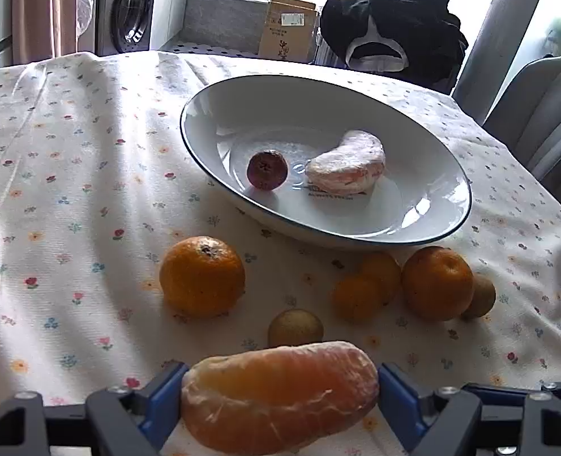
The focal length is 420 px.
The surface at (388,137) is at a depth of 34.5 cm.
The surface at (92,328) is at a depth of 18.1 cm.
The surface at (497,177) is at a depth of 39.5 cm.
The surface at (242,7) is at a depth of 244.9 cm.
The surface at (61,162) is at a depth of 26.5 cm.
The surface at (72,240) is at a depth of 21.8 cm.
